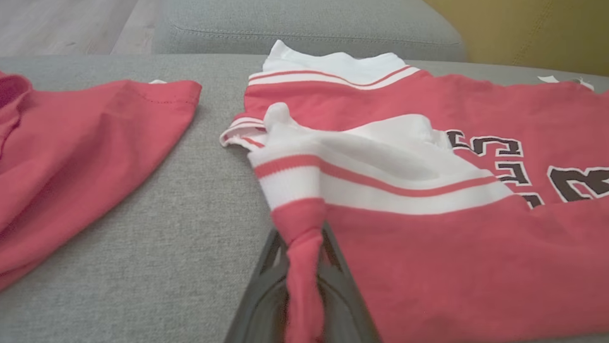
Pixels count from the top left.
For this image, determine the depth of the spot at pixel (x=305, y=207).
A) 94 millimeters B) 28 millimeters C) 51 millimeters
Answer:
A)
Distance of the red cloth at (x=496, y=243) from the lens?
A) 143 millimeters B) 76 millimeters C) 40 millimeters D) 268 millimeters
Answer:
A)
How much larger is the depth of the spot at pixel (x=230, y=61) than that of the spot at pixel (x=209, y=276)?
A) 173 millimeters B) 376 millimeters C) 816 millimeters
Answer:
A)
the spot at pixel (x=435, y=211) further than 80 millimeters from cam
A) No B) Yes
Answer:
B)
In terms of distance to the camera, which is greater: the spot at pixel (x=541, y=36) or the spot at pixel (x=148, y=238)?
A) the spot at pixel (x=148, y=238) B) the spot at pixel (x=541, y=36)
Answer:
B)
